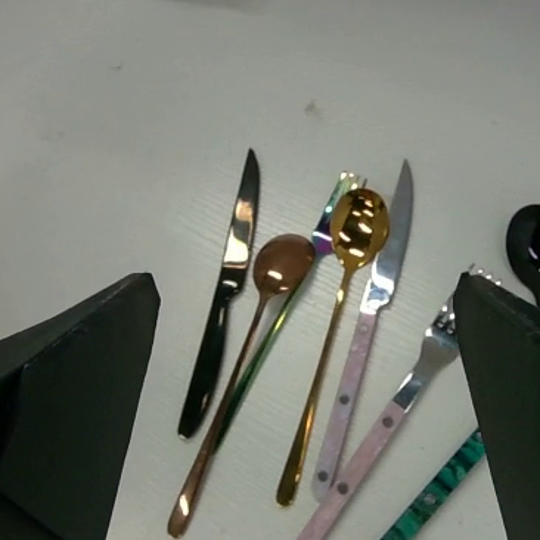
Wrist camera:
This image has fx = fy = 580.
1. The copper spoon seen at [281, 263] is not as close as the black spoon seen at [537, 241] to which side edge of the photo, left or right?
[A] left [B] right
B
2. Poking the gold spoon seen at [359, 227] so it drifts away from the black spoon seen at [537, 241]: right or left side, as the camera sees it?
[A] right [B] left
A
